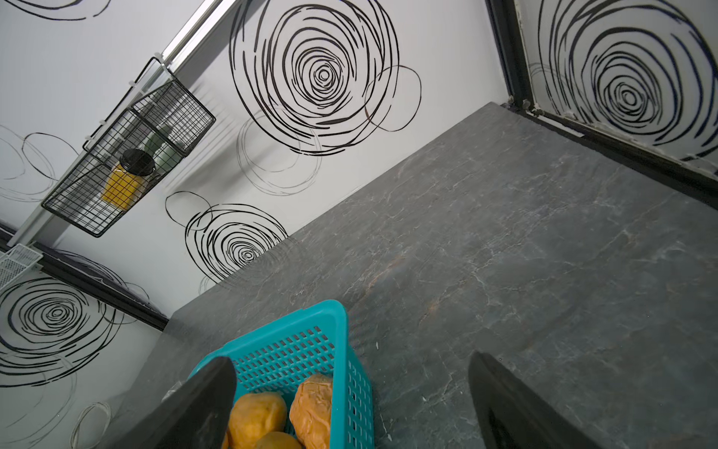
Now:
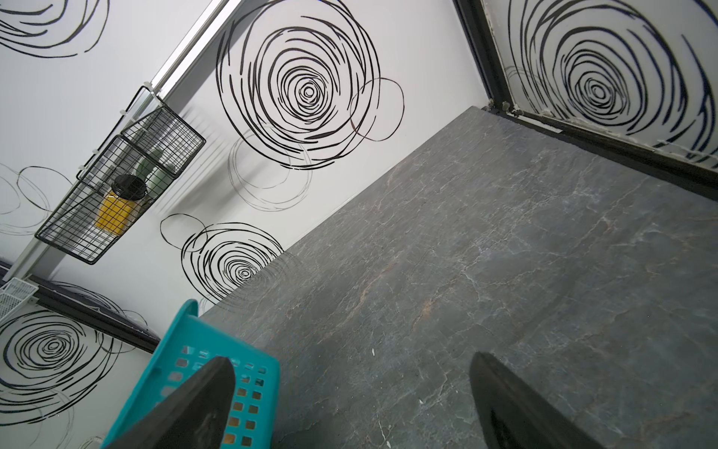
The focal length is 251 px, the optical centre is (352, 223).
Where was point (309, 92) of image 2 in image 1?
[324, 75]
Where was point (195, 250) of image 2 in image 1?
[200, 229]
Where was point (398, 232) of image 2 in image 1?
[407, 226]
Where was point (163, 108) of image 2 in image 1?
[173, 82]
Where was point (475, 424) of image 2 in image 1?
[477, 425]
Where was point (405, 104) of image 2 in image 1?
[422, 95]
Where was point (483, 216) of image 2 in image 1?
[497, 218]
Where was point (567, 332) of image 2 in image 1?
[579, 344]
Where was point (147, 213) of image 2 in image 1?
[154, 189]
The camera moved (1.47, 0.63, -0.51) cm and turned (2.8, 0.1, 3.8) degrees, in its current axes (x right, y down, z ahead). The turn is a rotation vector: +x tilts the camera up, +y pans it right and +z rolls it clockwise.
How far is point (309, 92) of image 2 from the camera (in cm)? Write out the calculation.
In image 1: (324, 75)
Lens distortion: small, but non-square pixels can throw off triangulation
Depth: about 51.5 cm
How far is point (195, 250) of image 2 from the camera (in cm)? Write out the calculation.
In image 1: (200, 229)
Lens distortion: small
Corrected for the turn = (200, 229) rotated by (-2.8, -0.1, -3.8) degrees = (200, 251)
Disparity in x = 200 - 195 = 5 px, too small to triangulate
Depth: about 70.3 cm
